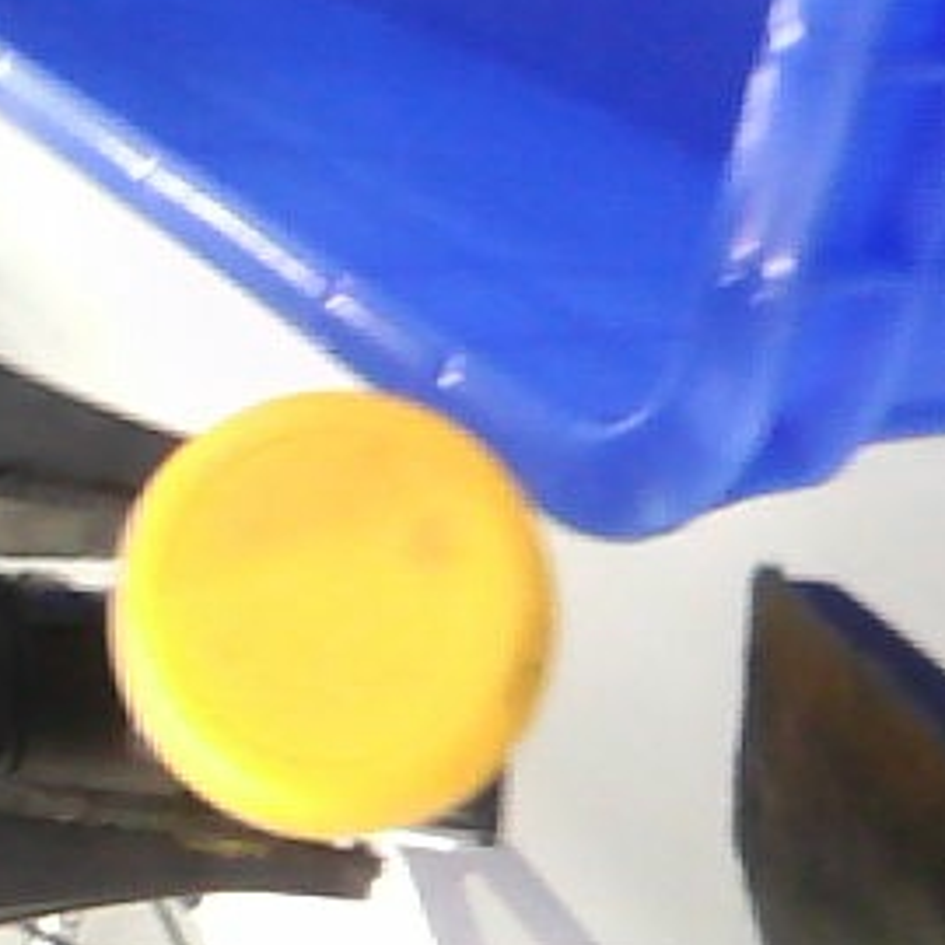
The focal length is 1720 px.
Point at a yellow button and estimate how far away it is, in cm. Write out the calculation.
Pixel: (334, 607)
Edge pixels: (284, 399), (376, 827)
Size in pixels = sqrt((376 - 284)^2 + (827 - 399)^2) = 438 px
Physical size: about 3.9 cm
Depth = focal length * physical size / size in pixels = 1720 * 3.9 / 438 = 15.3 cm
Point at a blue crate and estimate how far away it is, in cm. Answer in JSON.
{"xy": [698, 82], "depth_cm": 41.7}
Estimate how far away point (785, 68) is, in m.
0.198
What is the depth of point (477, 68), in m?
0.477
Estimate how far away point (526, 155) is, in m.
0.383
